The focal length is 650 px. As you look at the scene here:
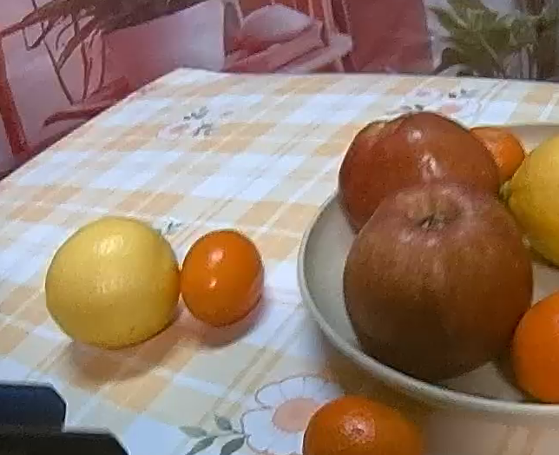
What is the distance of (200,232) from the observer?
0.358 metres

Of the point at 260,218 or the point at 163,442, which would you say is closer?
the point at 163,442

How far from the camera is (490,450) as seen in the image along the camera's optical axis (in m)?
0.186

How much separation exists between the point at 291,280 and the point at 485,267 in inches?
4.75

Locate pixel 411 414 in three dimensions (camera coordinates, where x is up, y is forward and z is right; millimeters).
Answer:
(-62, 207, 44)

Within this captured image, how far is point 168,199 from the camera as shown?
404mm

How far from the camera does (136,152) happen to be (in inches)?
19.48

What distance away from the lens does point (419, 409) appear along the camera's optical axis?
0.207 meters

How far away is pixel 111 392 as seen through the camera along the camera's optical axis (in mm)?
257

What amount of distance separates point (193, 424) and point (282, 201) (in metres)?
0.160

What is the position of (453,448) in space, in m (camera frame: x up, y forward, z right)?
(-0.068, 0.190, 0.055)

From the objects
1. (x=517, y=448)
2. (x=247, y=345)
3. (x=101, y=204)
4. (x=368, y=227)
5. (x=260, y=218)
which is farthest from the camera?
(x=101, y=204)

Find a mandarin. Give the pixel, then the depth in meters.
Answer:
(220, 277), 0.264 meters

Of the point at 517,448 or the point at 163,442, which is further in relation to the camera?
the point at 163,442

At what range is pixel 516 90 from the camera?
0.431m

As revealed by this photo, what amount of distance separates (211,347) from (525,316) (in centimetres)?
13.2

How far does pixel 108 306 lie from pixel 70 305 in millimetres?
18

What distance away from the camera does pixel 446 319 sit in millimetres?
186

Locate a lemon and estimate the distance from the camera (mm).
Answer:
[112,281], 256 mm
